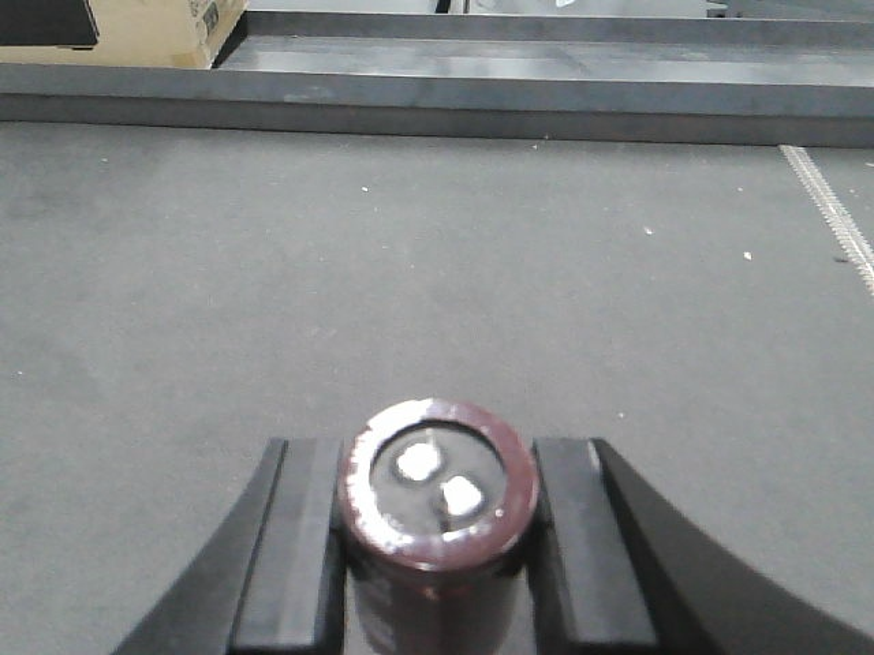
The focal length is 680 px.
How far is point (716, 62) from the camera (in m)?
0.957
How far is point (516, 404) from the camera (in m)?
0.537
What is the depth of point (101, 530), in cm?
45.7
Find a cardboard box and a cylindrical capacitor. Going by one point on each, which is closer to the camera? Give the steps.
Cardboard box: at (141, 33), depth ≈ 76.8 cm
Cylindrical capacitor: at (439, 485), depth ≈ 9.6 cm
Depths: 9.6 < 76.8
Answer: cylindrical capacitor
